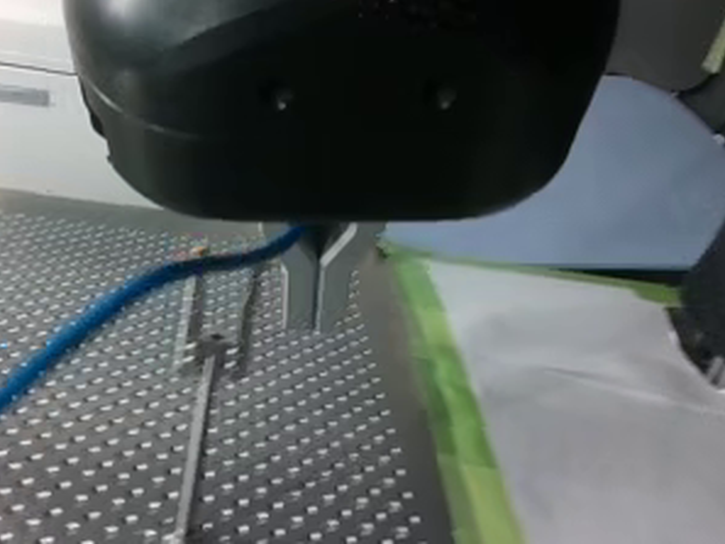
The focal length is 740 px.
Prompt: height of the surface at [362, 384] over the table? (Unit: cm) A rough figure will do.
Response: 0 cm

